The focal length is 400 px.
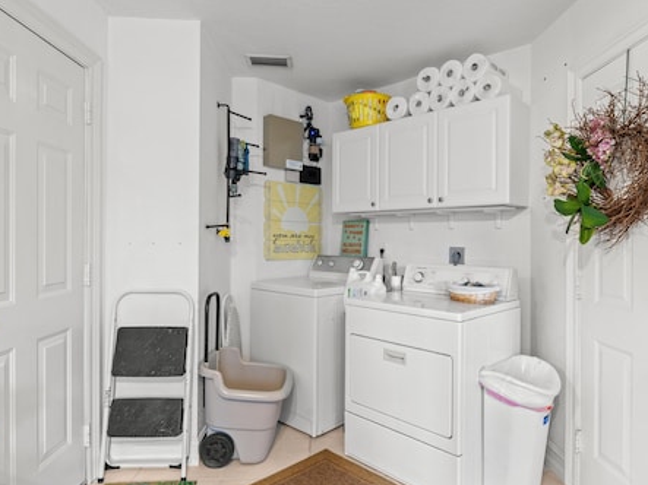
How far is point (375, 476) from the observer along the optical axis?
2.13 meters

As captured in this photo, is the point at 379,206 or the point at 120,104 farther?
the point at 379,206

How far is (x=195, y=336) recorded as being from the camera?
7.43ft

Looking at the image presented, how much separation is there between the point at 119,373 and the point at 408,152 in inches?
82.3

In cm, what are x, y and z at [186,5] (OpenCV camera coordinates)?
(-70, -123, 213)

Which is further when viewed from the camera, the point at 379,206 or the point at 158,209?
the point at 379,206

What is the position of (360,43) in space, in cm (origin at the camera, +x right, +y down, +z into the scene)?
(24, -123, 245)

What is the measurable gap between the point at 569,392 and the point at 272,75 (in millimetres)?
2759

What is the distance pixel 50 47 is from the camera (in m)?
1.90

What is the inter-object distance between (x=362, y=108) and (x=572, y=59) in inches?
53.6

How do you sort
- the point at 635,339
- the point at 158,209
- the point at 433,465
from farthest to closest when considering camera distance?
the point at 158,209, the point at 433,465, the point at 635,339

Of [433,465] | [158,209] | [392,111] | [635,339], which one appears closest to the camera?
[635,339]

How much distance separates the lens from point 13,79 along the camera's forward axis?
1708mm

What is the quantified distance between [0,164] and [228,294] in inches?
58.9

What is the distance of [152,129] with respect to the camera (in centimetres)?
226

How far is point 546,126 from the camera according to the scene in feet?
7.14

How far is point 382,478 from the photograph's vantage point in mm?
2118

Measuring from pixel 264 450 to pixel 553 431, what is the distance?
1.62 m

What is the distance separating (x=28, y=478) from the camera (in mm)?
1797

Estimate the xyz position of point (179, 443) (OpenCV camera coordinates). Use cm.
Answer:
(-79, 111, 230)

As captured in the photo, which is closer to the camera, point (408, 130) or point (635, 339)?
point (635, 339)

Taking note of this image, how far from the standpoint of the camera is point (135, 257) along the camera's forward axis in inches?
89.5

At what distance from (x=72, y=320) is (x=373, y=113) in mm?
2196
